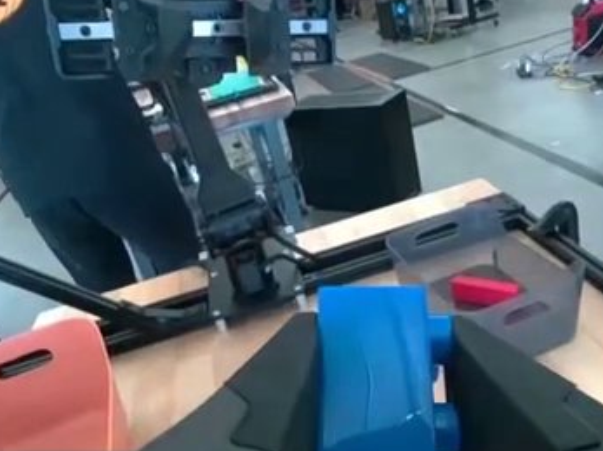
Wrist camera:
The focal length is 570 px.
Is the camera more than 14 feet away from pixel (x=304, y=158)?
no
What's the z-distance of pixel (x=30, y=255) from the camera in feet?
10.2
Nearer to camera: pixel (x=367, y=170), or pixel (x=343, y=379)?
pixel (x=343, y=379)
